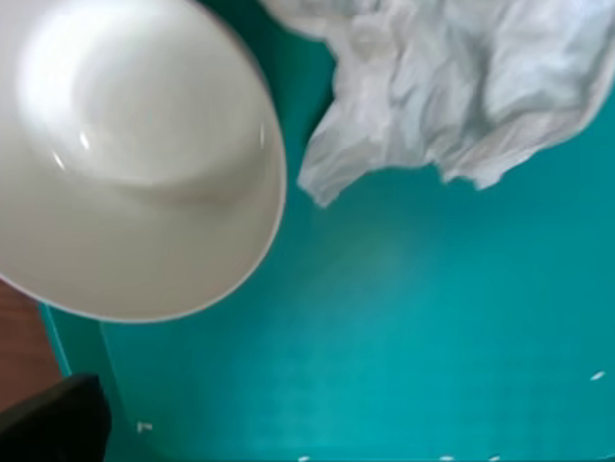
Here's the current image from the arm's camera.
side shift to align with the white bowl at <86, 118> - 4.1in left.
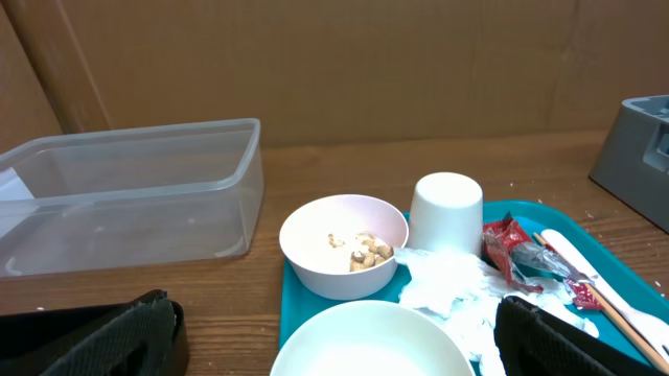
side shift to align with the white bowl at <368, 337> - 0.9in right.
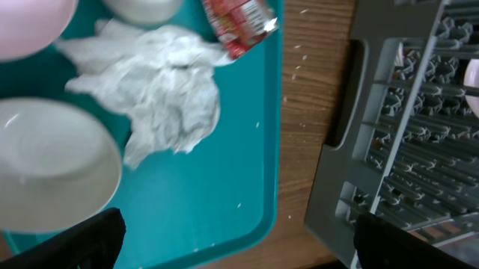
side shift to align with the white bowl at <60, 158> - 6.8in left.
